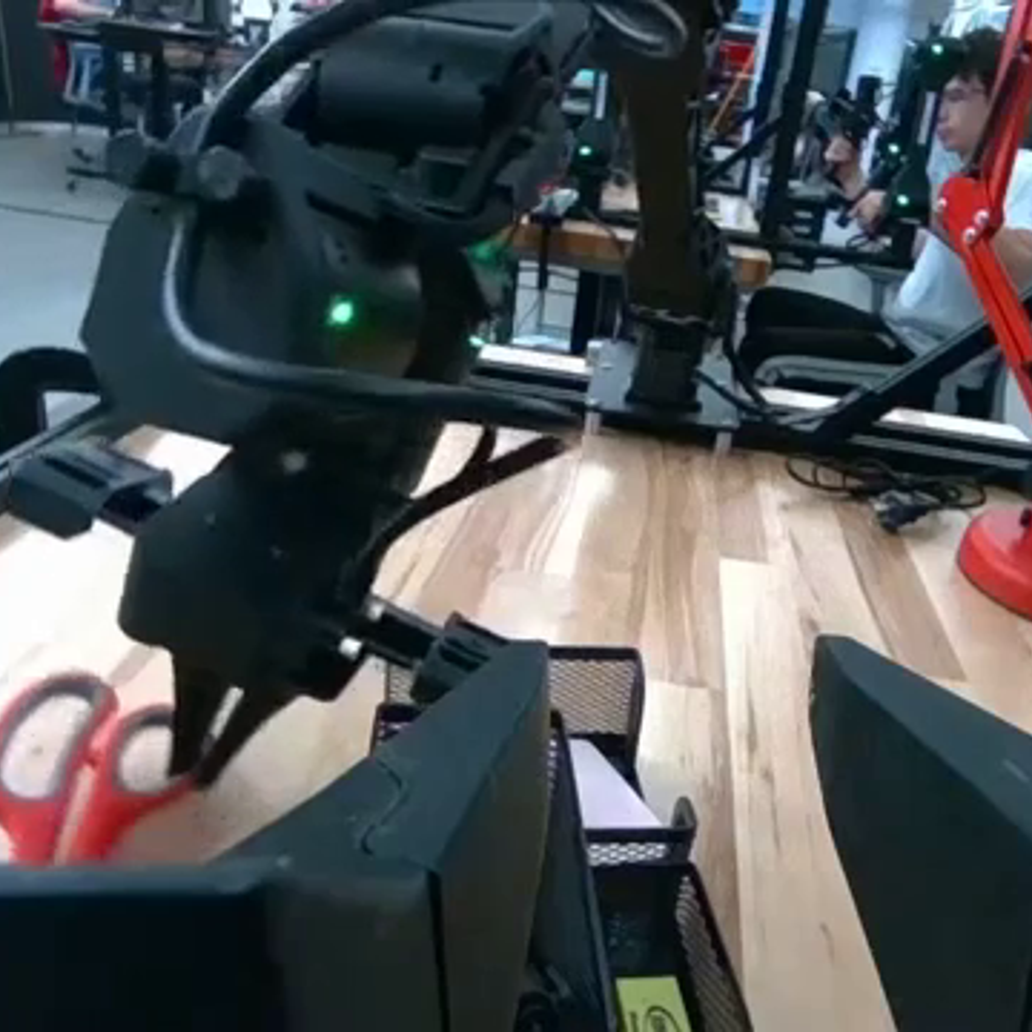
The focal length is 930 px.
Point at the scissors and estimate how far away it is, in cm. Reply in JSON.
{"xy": [27, 812], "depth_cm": 33.1}
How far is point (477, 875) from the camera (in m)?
0.067
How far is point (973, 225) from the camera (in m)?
0.636
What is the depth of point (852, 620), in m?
0.538
